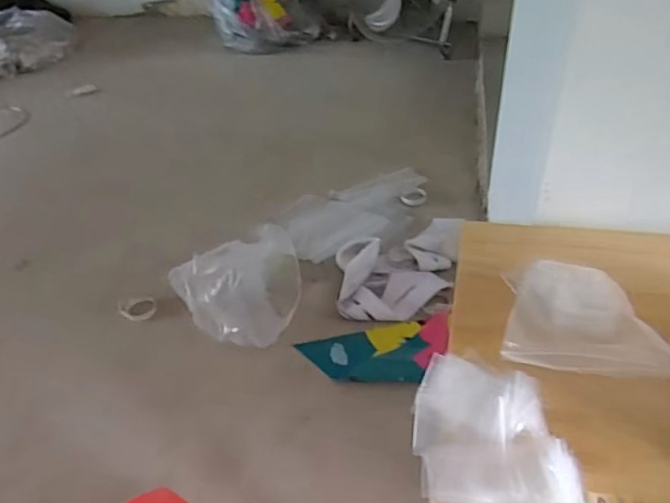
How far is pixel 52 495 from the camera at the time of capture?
1.213 meters

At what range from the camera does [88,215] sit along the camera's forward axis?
255.3cm

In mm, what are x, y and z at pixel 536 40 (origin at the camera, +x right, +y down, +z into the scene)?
(507, -532, 1398)

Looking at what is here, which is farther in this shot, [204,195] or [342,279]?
[204,195]

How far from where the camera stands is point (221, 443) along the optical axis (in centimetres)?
126.2

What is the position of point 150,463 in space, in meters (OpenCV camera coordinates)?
(-0.410, 0.472, 1.233)

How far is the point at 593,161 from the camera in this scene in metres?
0.820

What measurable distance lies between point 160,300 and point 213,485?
595mm

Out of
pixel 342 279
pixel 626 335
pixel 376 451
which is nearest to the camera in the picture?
pixel 626 335

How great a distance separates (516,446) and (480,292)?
10.16 inches

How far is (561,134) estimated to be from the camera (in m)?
0.832

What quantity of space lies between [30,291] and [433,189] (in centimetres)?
150.4

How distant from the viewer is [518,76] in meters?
1.479

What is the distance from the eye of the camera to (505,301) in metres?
0.783

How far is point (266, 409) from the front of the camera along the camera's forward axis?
4.301 ft

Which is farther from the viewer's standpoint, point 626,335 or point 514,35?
point 514,35

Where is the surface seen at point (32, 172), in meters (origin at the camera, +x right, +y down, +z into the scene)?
(-1.381, -0.361, 2.531)

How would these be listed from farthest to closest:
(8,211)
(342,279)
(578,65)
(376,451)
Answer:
(8,211) → (342,279) → (376,451) → (578,65)

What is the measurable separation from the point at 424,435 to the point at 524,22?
118.2cm

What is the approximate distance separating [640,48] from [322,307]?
1004 mm

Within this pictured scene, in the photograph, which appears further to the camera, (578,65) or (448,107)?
(448,107)

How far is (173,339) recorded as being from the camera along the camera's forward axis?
1.512 m

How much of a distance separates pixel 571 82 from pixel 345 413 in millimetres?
860
